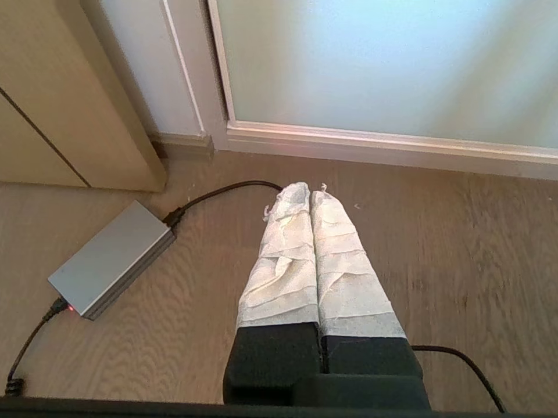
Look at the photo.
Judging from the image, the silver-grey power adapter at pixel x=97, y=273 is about 21.7 cm long.
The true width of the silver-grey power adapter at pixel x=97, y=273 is 11.4 cm.
